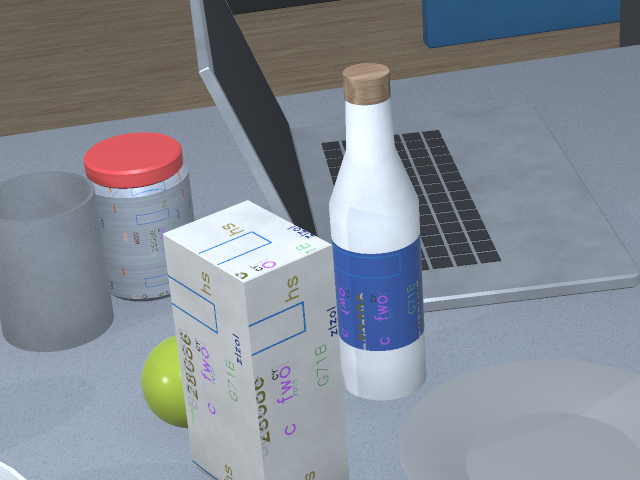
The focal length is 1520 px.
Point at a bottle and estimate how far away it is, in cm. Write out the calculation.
Location: (376, 248)
Edges: (366, 63), (384, 399)
Size in the image = sqrt((384 - 366)^2 + (399 - 63)^2) = 336 px
True size: about 23.5 cm
Depth = focal length * true size / size in the image = 1520 * 23.5 / 336 = 106.3 cm
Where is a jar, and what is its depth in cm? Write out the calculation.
Location: (139, 208)
Edges: (127, 134), (164, 297)
Size in the image = sqrt((164 - 127)^2 + (297 - 134)^2) = 167 px
True size: about 13.2 cm
Depth = focal length * true size / size in the image = 1520 * 13.2 / 167 = 120.1 cm
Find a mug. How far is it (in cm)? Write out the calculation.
Location: (52, 263)
Edges: (36, 173), (61, 350)
Size in the image = sqrt((61 - 36)^2 + (350 - 173)^2) = 179 px
True size: about 13.8 cm
Depth = focal length * true size / size in the image = 1520 * 13.8 / 179 = 117.2 cm
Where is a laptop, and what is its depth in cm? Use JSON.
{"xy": [459, 170], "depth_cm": 134.5}
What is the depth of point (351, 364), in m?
1.050
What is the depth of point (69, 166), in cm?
144.1
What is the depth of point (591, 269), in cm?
117.1
